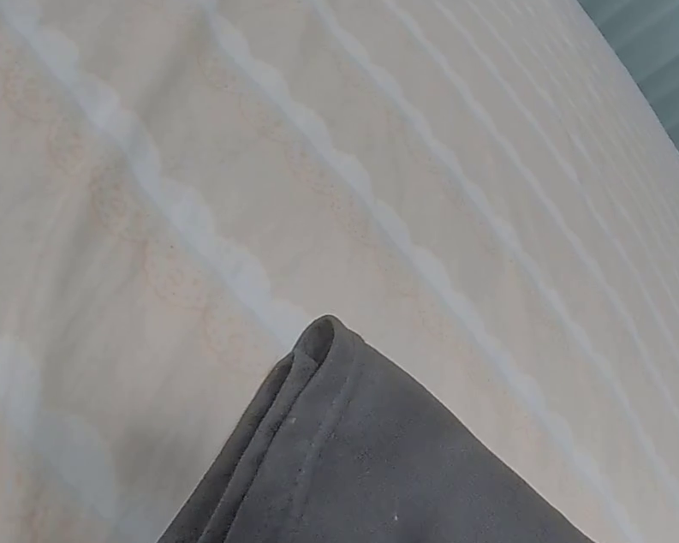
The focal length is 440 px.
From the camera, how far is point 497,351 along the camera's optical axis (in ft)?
0.69

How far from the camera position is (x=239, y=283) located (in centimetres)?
15.2

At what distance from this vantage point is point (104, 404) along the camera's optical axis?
11.3 centimetres

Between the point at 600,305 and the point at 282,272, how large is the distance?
0.26 m

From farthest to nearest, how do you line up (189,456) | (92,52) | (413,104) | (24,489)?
(413,104) > (92,52) > (189,456) > (24,489)

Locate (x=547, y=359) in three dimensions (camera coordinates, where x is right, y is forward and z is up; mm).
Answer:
(119, 234, -48)

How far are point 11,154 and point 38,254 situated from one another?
0.04m

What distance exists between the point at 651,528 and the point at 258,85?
370 mm

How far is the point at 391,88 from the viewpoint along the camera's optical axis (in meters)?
0.26

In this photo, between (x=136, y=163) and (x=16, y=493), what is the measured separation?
4.31 inches

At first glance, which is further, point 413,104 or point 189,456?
point 413,104

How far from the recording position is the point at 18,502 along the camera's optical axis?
0.295ft

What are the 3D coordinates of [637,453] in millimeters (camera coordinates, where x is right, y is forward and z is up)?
(214, 258, -125)

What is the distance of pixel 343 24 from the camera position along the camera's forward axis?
25.8 centimetres

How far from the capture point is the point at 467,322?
20.8 centimetres

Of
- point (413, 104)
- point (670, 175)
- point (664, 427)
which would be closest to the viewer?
point (413, 104)

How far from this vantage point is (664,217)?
544 mm

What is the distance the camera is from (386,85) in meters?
0.25

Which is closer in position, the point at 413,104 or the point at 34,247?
the point at 34,247

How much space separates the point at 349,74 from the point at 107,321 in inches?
7.22

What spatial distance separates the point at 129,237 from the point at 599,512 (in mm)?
276

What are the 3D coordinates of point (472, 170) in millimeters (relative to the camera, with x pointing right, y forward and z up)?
(81, 269, 64)

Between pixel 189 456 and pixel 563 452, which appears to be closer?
pixel 189 456
